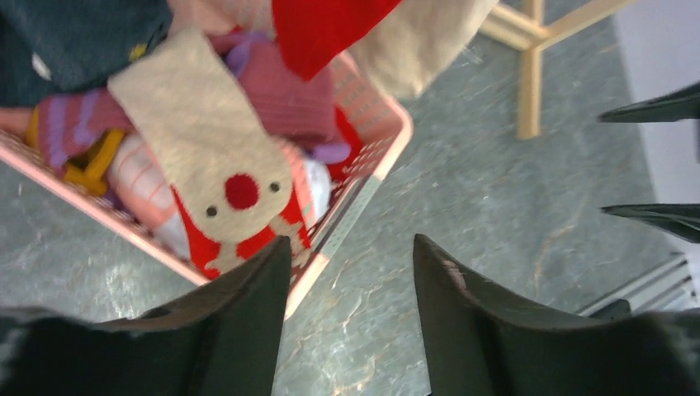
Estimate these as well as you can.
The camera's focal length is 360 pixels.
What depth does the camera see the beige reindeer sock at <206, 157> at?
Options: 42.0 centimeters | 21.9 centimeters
21.9 centimeters
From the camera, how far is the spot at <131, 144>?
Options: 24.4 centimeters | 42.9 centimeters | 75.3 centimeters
24.4 centimeters
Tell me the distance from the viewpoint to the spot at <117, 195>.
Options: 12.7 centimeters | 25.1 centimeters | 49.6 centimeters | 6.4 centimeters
25.1 centimeters
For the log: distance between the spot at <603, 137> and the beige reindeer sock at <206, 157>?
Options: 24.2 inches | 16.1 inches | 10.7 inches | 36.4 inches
24.2 inches
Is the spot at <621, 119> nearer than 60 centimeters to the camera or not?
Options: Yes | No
Yes
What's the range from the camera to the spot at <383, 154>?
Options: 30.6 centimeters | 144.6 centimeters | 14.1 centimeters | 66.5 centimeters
30.6 centimeters
